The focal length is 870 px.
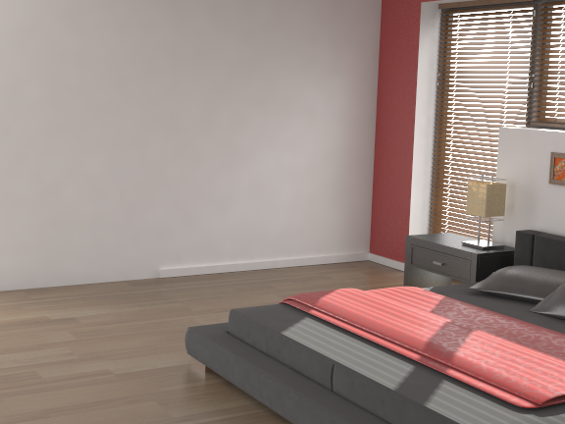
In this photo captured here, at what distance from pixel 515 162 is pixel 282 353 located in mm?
2581

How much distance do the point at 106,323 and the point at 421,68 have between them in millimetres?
3183

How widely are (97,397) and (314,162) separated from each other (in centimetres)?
342

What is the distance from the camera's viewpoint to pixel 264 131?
665 cm

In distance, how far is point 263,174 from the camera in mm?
6699

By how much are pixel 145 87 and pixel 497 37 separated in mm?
2539

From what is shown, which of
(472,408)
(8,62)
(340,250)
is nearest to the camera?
(472,408)

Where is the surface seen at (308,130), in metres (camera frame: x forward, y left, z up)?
(6.86, -0.21, 0.65)

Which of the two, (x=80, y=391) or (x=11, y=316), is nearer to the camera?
(x=80, y=391)

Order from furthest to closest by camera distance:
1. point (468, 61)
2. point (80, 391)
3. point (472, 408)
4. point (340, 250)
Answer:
point (340, 250), point (468, 61), point (80, 391), point (472, 408)

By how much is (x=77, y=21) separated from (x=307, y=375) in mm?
3206

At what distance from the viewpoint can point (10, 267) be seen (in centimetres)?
580

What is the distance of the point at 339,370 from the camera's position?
3.54 meters

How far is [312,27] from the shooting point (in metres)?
6.74

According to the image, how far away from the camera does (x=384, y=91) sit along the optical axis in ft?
23.2

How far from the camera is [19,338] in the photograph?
4.76 metres

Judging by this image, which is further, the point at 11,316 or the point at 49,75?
the point at 49,75

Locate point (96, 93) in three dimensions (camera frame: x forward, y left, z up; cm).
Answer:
(593, 128, 81)

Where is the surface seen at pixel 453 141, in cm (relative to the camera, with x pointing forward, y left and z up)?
(665, -131, 54)

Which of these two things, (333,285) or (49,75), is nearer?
(49,75)

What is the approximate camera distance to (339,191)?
23.3 ft

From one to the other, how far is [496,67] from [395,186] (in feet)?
4.26

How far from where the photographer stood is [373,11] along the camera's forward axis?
23.0 ft
